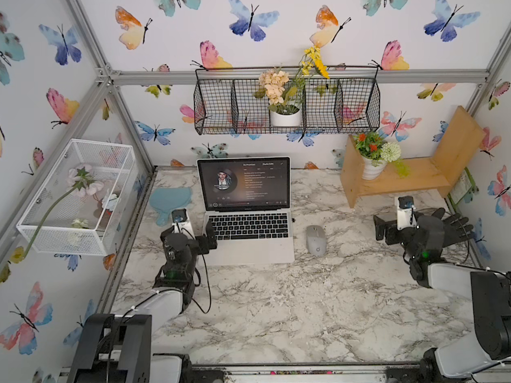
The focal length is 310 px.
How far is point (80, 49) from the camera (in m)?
0.85
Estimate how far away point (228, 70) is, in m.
0.97
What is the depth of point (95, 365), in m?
0.44
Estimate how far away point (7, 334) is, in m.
0.63
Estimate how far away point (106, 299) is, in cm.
94.8
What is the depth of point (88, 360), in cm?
43.3
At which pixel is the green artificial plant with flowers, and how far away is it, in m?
(370, 146), 0.974 m
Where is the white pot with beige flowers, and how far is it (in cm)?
(284, 106), 90.8 cm
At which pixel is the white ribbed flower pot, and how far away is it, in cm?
(371, 169), 102.0 cm
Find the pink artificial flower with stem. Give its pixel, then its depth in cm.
(80, 179), 73.0 cm
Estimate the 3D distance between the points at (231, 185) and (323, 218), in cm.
34.1
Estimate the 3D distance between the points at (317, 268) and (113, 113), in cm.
83.9
